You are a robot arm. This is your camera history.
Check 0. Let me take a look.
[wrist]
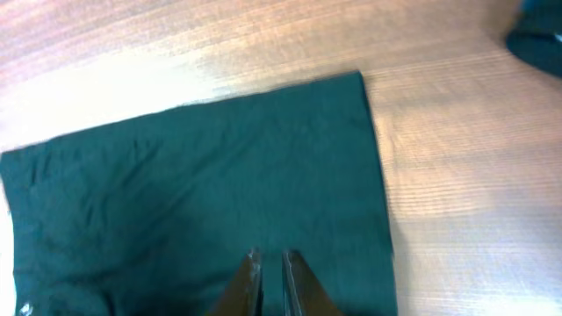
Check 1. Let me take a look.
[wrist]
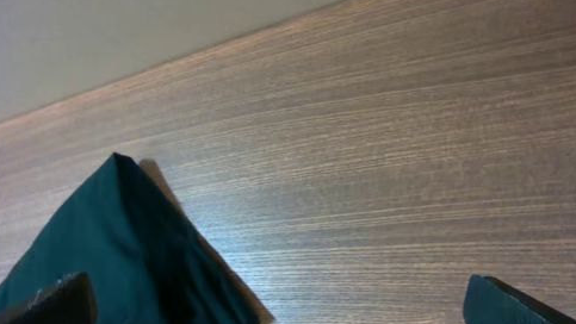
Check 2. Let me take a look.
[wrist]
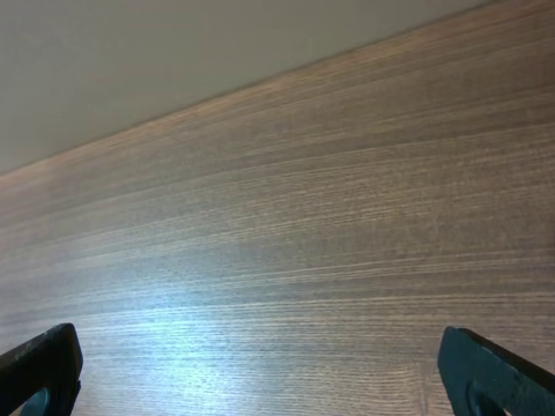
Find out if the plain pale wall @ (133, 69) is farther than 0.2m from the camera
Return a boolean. True
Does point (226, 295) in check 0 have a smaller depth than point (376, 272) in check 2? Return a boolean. True
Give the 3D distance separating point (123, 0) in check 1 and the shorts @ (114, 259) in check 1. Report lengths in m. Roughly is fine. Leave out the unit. 0.24
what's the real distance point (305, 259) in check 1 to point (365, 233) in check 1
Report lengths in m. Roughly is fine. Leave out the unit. 0.05
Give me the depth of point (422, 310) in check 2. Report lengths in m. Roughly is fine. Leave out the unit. 0.26
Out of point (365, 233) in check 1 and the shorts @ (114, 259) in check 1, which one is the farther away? shorts @ (114, 259) in check 1
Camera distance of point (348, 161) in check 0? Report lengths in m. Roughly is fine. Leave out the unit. 0.28
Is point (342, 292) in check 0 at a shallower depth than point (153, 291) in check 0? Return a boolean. True
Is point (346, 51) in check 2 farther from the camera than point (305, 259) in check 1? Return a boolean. True
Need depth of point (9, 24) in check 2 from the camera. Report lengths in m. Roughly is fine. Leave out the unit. 0.31
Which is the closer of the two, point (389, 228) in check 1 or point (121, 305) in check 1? point (389, 228) in check 1
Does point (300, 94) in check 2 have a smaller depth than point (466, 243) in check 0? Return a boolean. False
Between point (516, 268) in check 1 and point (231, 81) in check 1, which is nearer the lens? point (516, 268) in check 1
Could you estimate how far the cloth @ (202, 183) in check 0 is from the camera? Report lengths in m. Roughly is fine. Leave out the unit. 0.32
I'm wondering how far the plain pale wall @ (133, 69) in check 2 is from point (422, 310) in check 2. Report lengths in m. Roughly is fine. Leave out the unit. 0.34
